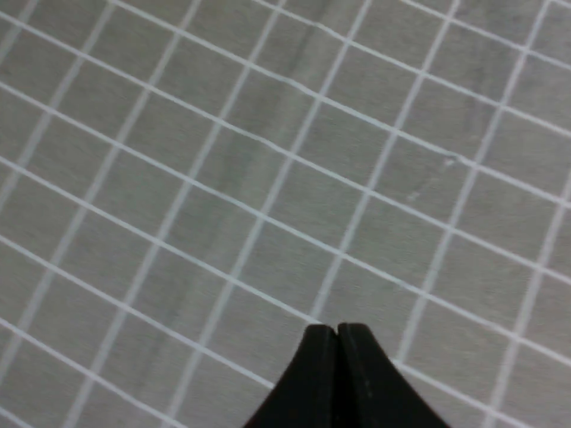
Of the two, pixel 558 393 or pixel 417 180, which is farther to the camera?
pixel 417 180

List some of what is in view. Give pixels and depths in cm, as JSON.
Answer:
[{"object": "counter", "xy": [224, 178], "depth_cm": 31.8}]

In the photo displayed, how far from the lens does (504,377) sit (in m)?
0.270

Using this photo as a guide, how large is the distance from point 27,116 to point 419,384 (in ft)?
0.928

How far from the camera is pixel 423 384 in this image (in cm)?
27.6

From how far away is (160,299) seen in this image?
0.304 m

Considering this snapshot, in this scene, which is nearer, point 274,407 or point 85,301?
point 274,407

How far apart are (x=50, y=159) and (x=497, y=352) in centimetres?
27.9

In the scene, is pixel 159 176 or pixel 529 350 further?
pixel 159 176

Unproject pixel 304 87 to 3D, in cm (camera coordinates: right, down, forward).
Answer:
(1.2, -7.6, 32.7)

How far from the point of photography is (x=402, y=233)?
29.8 cm

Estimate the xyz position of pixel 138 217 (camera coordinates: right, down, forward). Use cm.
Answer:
(-8.4, 0.2, 31.7)

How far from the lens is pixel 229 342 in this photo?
11.58 inches

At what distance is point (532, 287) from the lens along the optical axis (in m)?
0.281

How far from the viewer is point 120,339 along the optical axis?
0.302 meters

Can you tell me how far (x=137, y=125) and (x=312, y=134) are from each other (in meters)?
0.107

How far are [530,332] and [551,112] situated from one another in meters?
0.128

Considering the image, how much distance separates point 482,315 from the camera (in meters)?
0.280
